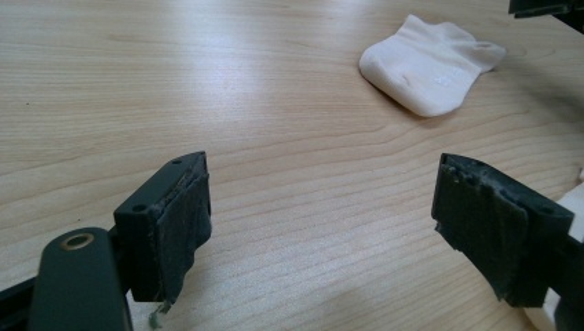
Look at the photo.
How far into the scene is the point at (408, 171), counting from the camera? Measure in millimetres. Just the number.

166

How far into the scene is the point at (303, 253), counting from the camera? Measure in millimetres. Just the number.

121

How far into the scene is the point at (54, 124), counting from the camera? Measure in millimetres. Just the number.

129

How far into the scene is the point at (440, 185), counting from the camera? Measure in millimetres. Just the number.

92

